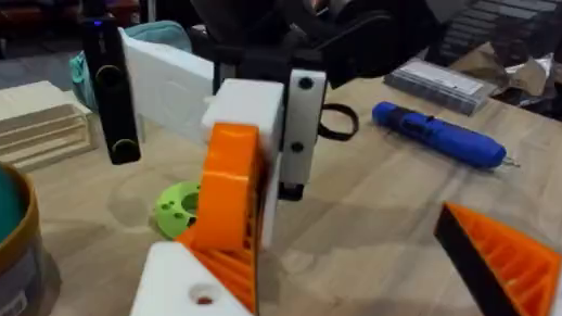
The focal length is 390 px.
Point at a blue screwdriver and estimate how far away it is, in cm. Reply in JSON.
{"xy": [452, 140], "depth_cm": 58.3}
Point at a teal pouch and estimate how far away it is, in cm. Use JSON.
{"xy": [164, 32], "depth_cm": 63.9}
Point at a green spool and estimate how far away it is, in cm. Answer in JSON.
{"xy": [176, 204], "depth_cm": 40.5}
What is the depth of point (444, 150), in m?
0.599
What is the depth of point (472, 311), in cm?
37.1
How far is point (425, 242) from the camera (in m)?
0.441
